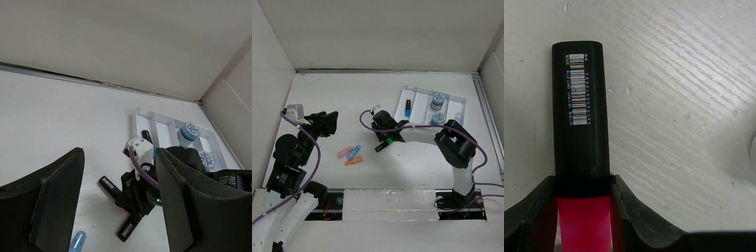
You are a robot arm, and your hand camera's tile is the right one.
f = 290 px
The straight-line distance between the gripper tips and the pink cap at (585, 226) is 0.025 m.
